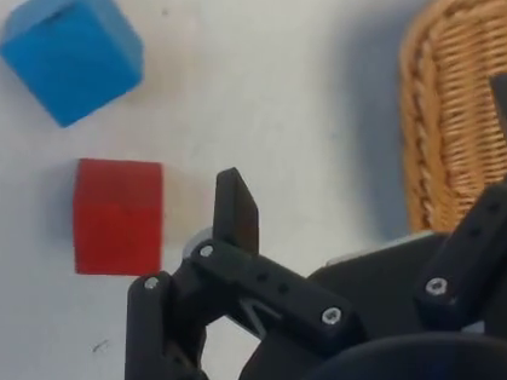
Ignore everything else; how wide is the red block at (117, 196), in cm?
About 4.7 centimetres.
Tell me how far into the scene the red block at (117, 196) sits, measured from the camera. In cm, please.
The camera is 40.8 centimetres from the red block at (117, 196).
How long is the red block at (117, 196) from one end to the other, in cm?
Roughly 6.7 centimetres at its longest.
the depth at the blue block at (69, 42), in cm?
Roughly 34.5 centimetres.
